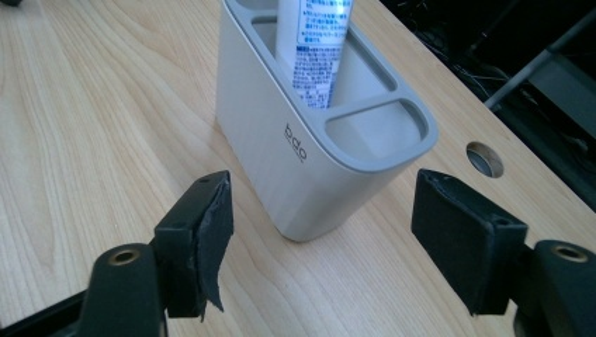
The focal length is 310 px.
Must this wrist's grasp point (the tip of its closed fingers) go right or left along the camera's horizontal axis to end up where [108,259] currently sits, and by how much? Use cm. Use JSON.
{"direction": "left", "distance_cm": 4.8}

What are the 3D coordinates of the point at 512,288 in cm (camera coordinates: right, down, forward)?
(5.0, 2.8, 7.0)

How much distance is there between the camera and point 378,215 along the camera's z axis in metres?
0.264

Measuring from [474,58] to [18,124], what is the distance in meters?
2.179

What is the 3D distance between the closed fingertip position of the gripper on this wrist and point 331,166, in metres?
0.034

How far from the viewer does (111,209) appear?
0.205m

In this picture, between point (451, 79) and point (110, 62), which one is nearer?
point (110, 62)

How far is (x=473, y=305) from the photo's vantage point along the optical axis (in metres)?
0.073

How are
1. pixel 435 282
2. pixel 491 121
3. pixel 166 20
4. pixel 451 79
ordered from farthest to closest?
pixel 451 79
pixel 491 121
pixel 166 20
pixel 435 282

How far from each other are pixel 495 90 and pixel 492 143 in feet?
5.537

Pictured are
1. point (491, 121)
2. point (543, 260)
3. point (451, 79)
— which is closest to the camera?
point (543, 260)

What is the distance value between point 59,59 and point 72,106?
0.054 metres

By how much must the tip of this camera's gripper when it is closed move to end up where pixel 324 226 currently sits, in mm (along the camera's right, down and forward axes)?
(9, 33, 95)

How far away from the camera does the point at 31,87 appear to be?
236 millimetres

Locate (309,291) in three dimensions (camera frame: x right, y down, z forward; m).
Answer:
(0.009, 0.086, 0.214)

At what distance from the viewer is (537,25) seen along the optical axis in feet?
5.298

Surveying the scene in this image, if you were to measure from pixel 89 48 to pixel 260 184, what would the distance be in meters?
0.206

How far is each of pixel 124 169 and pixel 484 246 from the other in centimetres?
22.9

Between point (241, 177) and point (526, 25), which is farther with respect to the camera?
point (526, 25)

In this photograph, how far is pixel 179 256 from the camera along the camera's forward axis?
0.217 feet

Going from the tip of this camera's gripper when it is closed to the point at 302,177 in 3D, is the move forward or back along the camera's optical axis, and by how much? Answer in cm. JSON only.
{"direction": "forward", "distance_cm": 5.3}

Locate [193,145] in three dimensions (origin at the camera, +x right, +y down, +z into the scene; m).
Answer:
(-0.085, -0.019, 0.249)

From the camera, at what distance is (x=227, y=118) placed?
23.9 centimetres

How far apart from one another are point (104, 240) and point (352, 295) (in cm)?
17.1

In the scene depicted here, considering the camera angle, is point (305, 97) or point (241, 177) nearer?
point (305, 97)

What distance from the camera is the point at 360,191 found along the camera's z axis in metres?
0.163

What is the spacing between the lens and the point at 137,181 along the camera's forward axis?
220 mm
